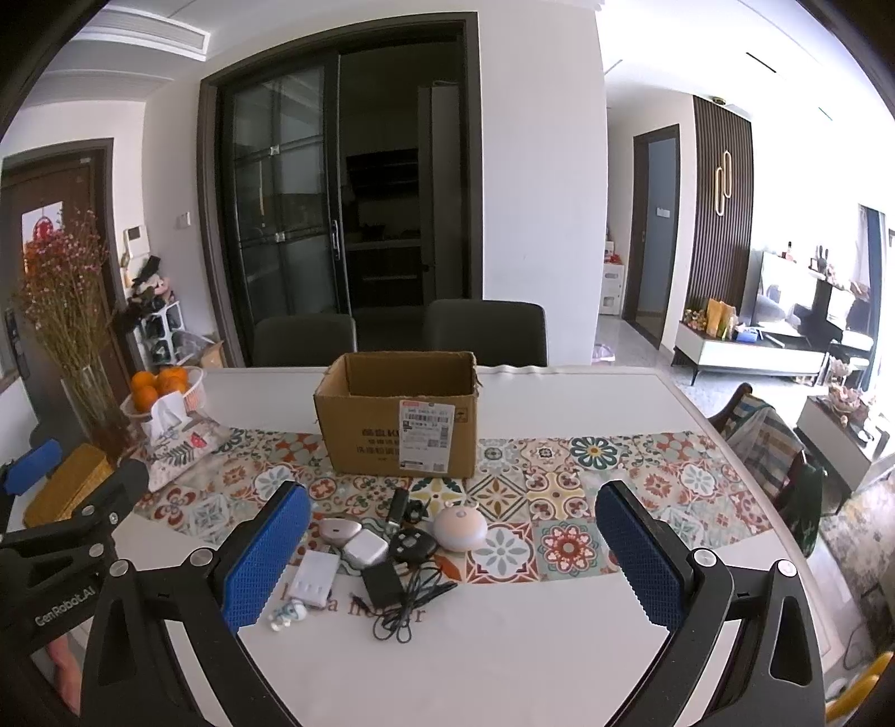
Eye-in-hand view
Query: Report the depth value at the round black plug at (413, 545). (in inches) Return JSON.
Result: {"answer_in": 15.5}
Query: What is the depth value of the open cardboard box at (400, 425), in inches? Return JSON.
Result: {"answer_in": 19.0}
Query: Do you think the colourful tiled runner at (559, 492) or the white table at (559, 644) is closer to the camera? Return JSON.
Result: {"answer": "white table"}
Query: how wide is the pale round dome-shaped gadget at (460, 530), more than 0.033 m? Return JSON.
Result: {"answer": true}
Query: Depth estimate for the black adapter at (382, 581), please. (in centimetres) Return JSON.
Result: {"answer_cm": 34.7}
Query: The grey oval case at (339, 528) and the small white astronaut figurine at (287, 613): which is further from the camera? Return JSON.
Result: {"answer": "grey oval case"}
